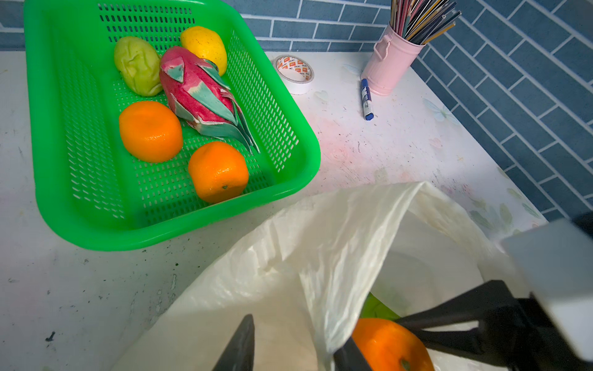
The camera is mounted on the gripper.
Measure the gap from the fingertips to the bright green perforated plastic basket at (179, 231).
~127 mm
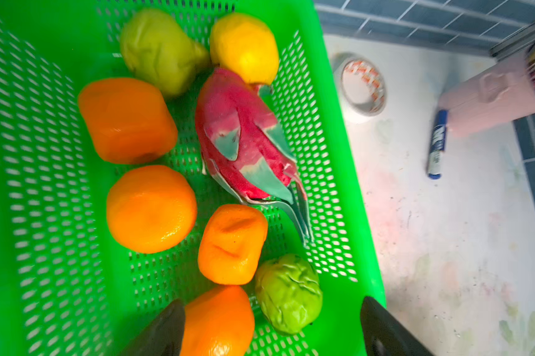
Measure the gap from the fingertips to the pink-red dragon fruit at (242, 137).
~126 mm
